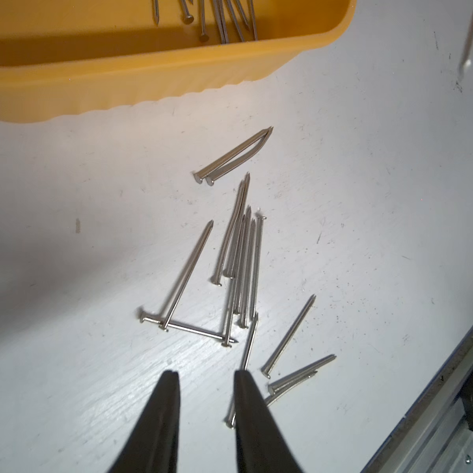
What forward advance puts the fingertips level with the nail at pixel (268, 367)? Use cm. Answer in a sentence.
Along where the gripper points, the separation between its tips and the nail at pixel (268, 367) is 7.4cm.

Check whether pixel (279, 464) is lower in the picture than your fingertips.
Yes.

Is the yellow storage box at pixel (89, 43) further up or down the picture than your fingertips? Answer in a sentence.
In the picture, the yellow storage box at pixel (89, 43) appears further up.

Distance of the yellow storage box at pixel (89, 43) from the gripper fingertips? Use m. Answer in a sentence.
Measured from the fingertips, the yellow storage box at pixel (89, 43) is 0.178m away.

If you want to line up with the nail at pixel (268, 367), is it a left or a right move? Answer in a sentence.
Measured against the claw, the nail at pixel (268, 367) lies right.

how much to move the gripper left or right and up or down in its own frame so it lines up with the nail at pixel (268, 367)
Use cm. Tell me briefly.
Move the gripper 4.4cm to the right and 8.9cm down.

